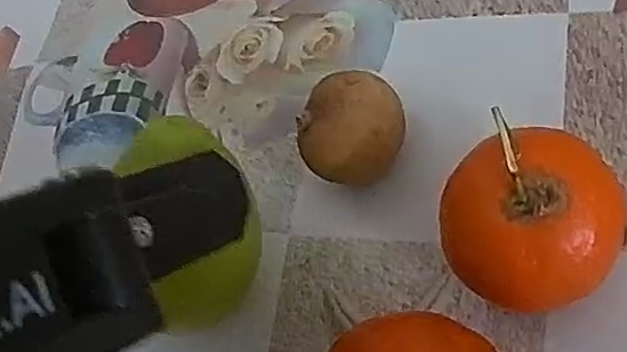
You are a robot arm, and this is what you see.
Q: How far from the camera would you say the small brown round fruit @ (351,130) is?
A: 155 millimeters
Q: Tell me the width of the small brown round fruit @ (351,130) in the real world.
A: 24 millimeters
